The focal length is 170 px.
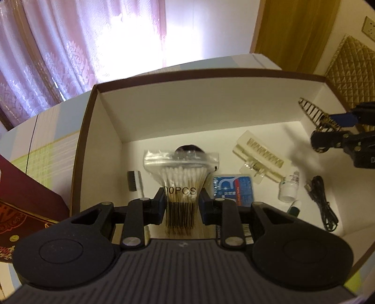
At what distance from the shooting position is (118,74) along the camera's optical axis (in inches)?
46.81

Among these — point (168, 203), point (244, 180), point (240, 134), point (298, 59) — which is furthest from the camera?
point (298, 59)

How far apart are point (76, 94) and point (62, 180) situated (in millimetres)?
1163

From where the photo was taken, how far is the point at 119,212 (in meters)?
0.091

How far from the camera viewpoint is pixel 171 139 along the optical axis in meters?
0.266

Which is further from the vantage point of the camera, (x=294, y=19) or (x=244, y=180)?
(x=294, y=19)

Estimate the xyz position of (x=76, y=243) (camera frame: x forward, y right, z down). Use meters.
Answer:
(0.051, -0.041, 0.037)

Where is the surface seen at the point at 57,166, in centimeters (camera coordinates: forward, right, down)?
(24.1, -21.6, 2.9)

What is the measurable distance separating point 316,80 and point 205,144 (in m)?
0.210

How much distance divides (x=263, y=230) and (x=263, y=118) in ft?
0.790

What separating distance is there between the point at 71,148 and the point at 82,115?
7.8cm

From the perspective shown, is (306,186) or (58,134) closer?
(306,186)

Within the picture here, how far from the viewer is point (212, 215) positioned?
0.324ft

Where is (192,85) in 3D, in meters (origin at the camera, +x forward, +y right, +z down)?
(0.190, 0.011, -0.073)

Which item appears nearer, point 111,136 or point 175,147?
point 111,136

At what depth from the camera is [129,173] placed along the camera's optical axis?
0.749ft

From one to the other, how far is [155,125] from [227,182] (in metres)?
0.125

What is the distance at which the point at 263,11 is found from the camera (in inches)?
12.38

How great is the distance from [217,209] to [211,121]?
17.1 centimetres

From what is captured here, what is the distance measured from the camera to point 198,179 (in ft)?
0.497

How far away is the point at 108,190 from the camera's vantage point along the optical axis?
6.80 inches

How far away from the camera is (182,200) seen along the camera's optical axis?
0.139 meters

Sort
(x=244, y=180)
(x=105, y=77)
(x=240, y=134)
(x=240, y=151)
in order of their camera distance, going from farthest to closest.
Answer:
1. (x=105, y=77)
2. (x=240, y=134)
3. (x=240, y=151)
4. (x=244, y=180)
